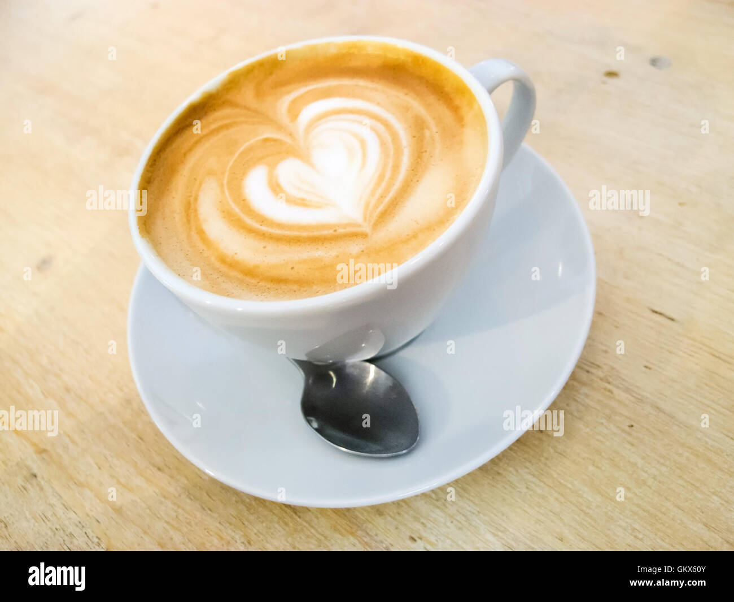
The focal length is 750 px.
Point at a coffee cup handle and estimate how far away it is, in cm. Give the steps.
Pixel: (518, 103)
Edges: (498, 59), (519, 147)
Span in pixels = sqrt((519 - 498)**2 + (147 - 59)**2) = 90 px
Physical span ~ 2.8 cm
Depth = focal length * physical span / span in pixels = 750 * 2.8 / 90 = 23.3 cm
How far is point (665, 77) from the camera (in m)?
0.295
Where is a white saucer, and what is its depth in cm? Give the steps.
Pixel: (440, 384)
Edges: (171, 440), (594, 293)
Span in pixels = sqrt((594 - 171)**2 + (440 - 293)**2) = 448 px
Physical span ~ 13.7 cm
Depth = focal length * physical span / span in pixels = 750 * 13.7 / 448 = 22.9 cm
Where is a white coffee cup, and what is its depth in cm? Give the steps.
Pixel: (370, 301)
Edges: (241, 339), (534, 109)
Span in pixels = sqrt((534 - 241)**2 + (339 - 109)**2) = 372 px
Physical span ~ 10.2 cm
Depth = focal length * physical span / span in pixels = 750 * 10.2 / 372 = 20.6 cm
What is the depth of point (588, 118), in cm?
29.1
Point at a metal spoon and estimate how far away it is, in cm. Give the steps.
Pixel: (358, 408)
Edges: (292, 361), (417, 440)
Span in pixels = sqrt((417 - 292)**2 + (440 - 361)**2) = 148 px
Physical span ~ 4.4 cm
Depth = focal length * physical span / span in pixels = 750 * 4.4 / 148 = 22.3 cm
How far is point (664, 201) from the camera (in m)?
0.261
